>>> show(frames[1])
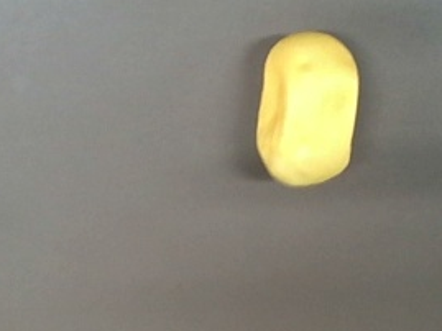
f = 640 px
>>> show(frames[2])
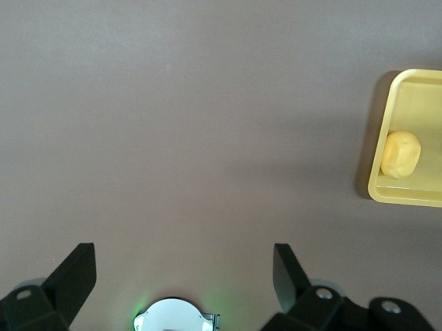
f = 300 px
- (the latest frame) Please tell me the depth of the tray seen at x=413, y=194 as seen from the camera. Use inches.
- Around 24.0 in
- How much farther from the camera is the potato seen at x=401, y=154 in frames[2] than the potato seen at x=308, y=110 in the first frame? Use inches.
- 7.8 in
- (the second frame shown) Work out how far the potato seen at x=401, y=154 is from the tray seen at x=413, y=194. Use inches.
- Around 4.4 in
